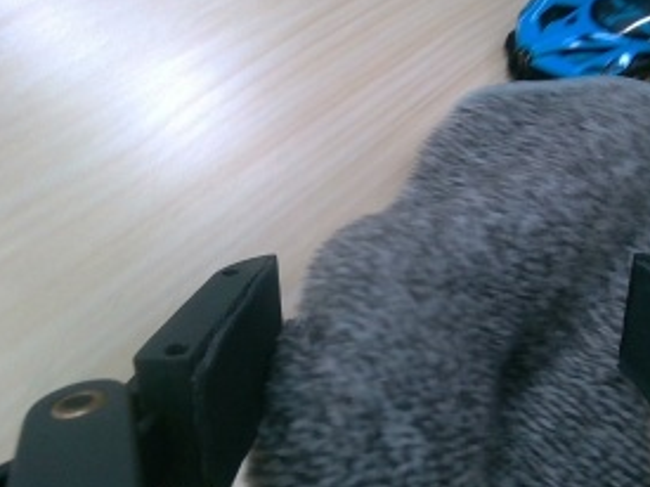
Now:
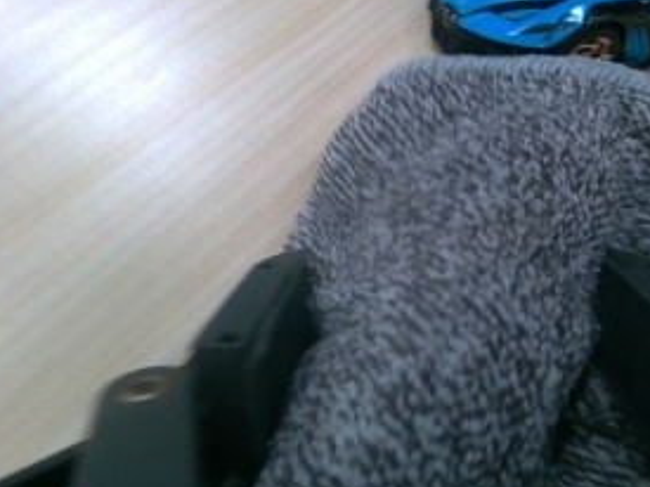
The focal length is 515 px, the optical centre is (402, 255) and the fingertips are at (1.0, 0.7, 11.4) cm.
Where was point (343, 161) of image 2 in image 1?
[439, 161]
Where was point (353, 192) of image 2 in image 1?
[448, 181]
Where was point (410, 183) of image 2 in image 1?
[494, 173]
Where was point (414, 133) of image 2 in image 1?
[494, 139]
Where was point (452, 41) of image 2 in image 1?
[525, 76]
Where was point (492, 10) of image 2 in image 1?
[558, 53]
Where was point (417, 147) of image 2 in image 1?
[497, 149]
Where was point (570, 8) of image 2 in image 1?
[619, 54]
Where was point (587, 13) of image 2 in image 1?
[631, 59]
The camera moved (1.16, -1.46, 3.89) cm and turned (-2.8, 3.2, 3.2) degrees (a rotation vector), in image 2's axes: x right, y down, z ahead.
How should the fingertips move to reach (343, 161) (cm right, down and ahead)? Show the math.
In image 1: (439, 161)
Lens distortion: small
Corrected for the turn = (439, 161) rotated by (2.8, -3.2, -3.2) degrees = (404, 134)
Disparity in x = 404 - 343 = 61 px
Pixels from centre = 404 - 402 = 2 px
Depth = (focal length × move right - pixels from centre × move ahead) / disparity = (515 × 1.16 - 2 × 3.89) / 61 = (597.4 - 7.78) / 61 = 589.62 / 61 = 9.7 cm
Right of the camera = (x - centre x) × depth / focal length = (343 - 402) × 9.7 / 515 = -1.1 cm
Down from the camera = (y - centre y) × depth / focal length = (161 - 255) × 9.7 / 515 = -1.8 cm
Offset = (right, down, depth) - fingertips = (-1.1, -1.8, 9.7) - (1.0, 0.7, 11.4) = (-2.1, -2.5, -1.7) cm
Between the fingers? no
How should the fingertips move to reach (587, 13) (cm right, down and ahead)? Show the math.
In image 1: (631, 59)
Lens distortion: small
Corrected for the turn = (631, 59) rotated by (2.8, -3.2, -3.2) degrees = (590, 23)
Disparity in y = 23 - 13 = 10 px
Pixels from centre = 23 - 255 = -232 px
Depth = (focal length × move down - pixels from centre × move ahead) / disparity = (515 × (-1.46) - (-232) × 3.89) / 10 = (-751.9 - (-902.48)) / 10 = 150.58 / 10 = 15.1 cm
Right of the camera = (x - centre x) × depth / focal length = (587 - 402) × 15.1 / 515 = 5.4 cm
Down from the camera = (y - centre y) × depth / focal length = (13 - 255) × 15.1 / 515 = -7.1 cm
Offset = (right, down, depth) - fingertips = (5.4, -7.1, 15.1) - (1.0, 0.7, 11.4) = (4.4, -7.8, 3.7) cm
Between the fingers? no
